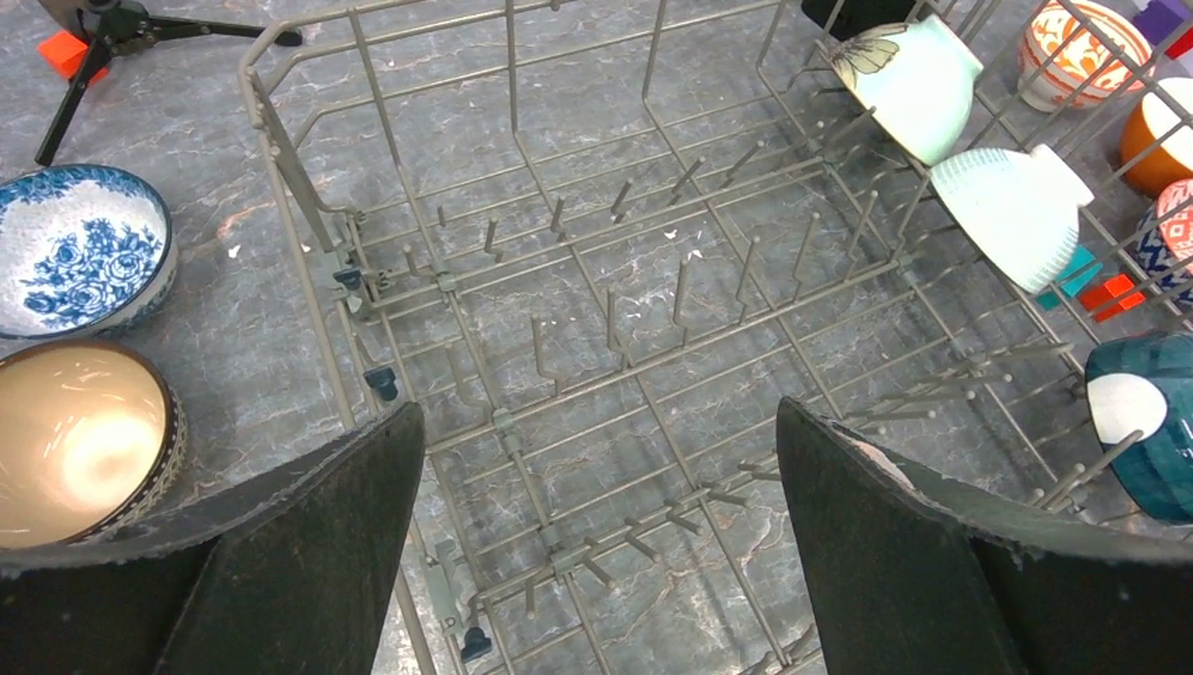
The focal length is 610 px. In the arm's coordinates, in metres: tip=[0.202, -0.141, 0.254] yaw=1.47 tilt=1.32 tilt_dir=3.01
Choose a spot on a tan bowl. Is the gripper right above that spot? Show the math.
Tan bowl: at (93, 422)
Spot straight below the gripper: (553, 538)
Gap right in the picture ≈ -0.273 m
Gap up in the picture ≈ 0.061 m
Picture right, in the arm's axes = (cos(yaw), sin(yaw)) = (cos(1.47), sin(1.47)) = (0.101, 0.995)
Picture up, in the arm's axes = (-sin(yaw), cos(yaw)) = (-0.995, 0.101)
Move = gap right × picture right + gap up × picture up = -0.273 × (0.101, 0.995) + 0.061 × (-0.995, 0.101) = (-0.088, -0.265) m
Target = tip + move = (0.202, -0.141) + (-0.088, -0.265) = (0.114, -0.406) m
Length of the move = √((-0.088)² + (-0.265)²) = 0.279 m
Lined up (within 0.02 m)? 0.279 ≥ 0.02, so no
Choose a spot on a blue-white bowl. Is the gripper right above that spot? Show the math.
Blue-white bowl: at (89, 249)
Spot straight below the gripper: (553, 538)
Gap right in the picture ≈ -0.310 m
Gap up in the picture ≈ 0.178 m
Picture right, in the arm's axes = (cos(yaw), sin(yaw)) = (cos(1.47), sin(1.47)) = (0.101, 0.995)
Picture up, in the arm's axes = (-sin(yaw), cos(yaw)) = (-0.995, 0.101)
Move = gap right × picture right + gap up × picture up = -0.310 × (0.101, 0.995) + 0.178 × (-0.995, 0.101) = (-0.208, -0.290) m
Target = tip + move = (0.202, -0.141) + (-0.208, -0.290) = (-0.006, -0.431) m
Length of the move = √((-0.208)² + (-0.290)²) = 0.357 m
Lined up (within 0.02 m)? 0.357 ≥ 0.02, so no
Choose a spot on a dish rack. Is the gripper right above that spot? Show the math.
Dish rack: at (623, 242)
Spot straight below the gripper: (553, 538)
Gap right in the picture ≈ 0.048 m
Gap up in the picture ≈ 0.216 m
Picture right, in the arm's axes = (cos(yaw), sin(yaw)) = (cos(1.47), sin(1.47)) = (0.101, 0.995)
Picture up, in the arm's axes = (-sin(yaw), cos(yaw)) = (-0.995, 0.101)
Move = gap right × picture right + gap up × picture up = 0.048 × (0.101, 0.995) + 0.216 × (-0.995, 0.101) = (-0.210, 0.070) m
Target = tip + move = (0.202, -0.141) + (-0.210, 0.070) = (-0.008, -0.071) m
Length of the move = √((-0.210)² + 0.070²) = 0.221 m
Lined up (within 0.02 m)? 0.221 ≥ 0.02, so no
